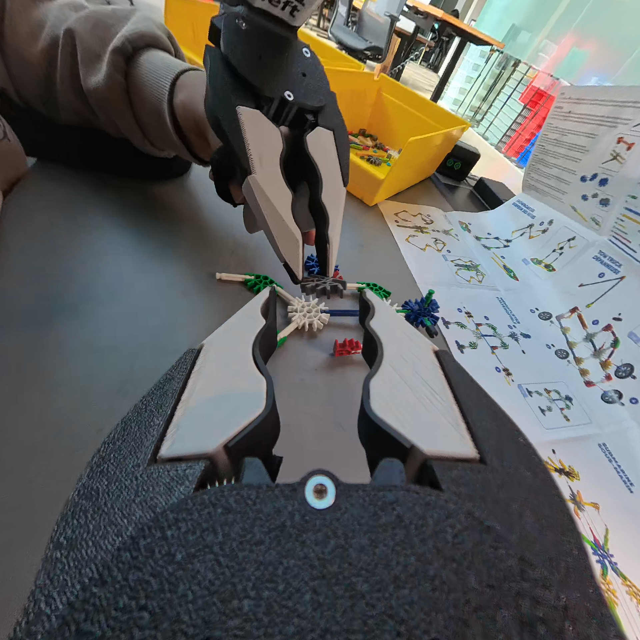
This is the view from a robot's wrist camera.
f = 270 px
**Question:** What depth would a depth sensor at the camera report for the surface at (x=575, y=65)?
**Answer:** 3.25 meters

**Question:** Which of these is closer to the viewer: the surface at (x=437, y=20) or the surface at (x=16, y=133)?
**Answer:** The surface at (x=16, y=133)

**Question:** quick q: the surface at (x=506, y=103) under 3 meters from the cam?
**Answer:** No

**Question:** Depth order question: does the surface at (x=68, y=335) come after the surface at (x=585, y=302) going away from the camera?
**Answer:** No

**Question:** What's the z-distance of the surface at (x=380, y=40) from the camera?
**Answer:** 2.79 meters

